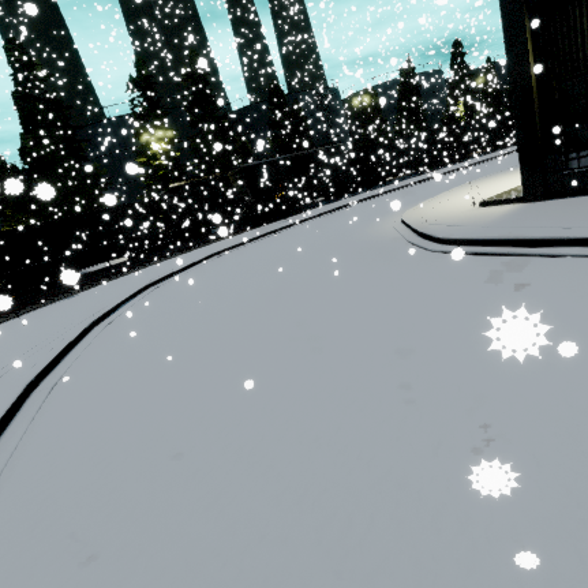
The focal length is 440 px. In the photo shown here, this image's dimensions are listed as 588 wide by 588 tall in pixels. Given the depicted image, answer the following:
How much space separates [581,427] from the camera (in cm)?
357

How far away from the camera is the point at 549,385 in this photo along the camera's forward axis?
4299 mm

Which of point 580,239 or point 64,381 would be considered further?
point 64,381

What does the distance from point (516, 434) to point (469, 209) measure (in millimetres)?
12961

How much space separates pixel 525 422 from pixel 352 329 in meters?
3.96

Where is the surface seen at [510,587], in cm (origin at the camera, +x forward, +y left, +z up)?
(247, -132, -178)

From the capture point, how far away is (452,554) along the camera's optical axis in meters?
2.80

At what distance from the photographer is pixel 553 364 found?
4644mm

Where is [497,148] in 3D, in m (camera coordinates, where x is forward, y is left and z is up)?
(57.49, -27.47, 19.56)

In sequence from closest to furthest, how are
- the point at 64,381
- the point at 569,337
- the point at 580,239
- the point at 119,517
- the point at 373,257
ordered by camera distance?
1. the point at 119,517
2. the point at 569,337
3. the point at 580,239
4. the point at 64,381
5. the point at 373,257

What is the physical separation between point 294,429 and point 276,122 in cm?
5316

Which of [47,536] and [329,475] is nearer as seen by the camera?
[329,475]

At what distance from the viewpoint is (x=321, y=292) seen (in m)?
10.7

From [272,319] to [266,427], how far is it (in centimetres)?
458

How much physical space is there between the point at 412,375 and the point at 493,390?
1.06 metres

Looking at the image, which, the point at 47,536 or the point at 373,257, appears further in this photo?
the point at 373,257

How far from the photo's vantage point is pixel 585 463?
3174 mm

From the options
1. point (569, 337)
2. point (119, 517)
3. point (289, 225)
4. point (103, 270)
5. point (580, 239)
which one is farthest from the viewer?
point (103, 270)

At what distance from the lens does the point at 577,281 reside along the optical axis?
6720mm

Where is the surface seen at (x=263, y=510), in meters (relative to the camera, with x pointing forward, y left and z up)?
(3.80, 0.26, -1.92)

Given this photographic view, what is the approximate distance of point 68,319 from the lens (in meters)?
16.1

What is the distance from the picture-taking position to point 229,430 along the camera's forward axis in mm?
5403

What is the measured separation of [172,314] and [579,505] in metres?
11.8
